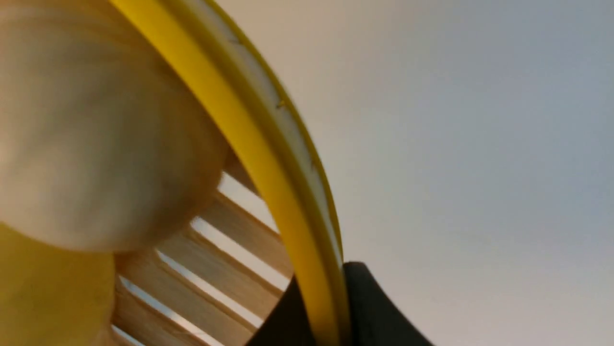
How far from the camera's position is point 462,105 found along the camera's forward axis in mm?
338

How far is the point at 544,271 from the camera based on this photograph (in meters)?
0.321

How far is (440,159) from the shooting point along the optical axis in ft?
1.114

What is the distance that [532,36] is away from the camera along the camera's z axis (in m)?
0.329

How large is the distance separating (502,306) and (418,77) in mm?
186

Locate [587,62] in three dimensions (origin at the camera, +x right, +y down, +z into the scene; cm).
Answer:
(19.9, -8.7, 32.0)

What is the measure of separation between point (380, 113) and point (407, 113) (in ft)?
0.068

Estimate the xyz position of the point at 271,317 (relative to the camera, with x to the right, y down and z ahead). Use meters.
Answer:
(-0.009, 0.027, 0.087)

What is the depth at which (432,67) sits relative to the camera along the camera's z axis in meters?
0.344

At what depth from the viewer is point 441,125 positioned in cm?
34.0

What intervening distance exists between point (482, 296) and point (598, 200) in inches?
4.25

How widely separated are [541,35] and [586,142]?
0.085 m

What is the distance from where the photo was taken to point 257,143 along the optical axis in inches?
2.73

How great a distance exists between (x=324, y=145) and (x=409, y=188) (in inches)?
3.04

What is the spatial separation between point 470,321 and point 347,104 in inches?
7.64

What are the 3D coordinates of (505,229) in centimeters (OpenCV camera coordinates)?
(14.2, 3.7, 32.8)

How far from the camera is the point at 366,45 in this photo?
1.165 feet

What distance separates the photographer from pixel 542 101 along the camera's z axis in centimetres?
32.6
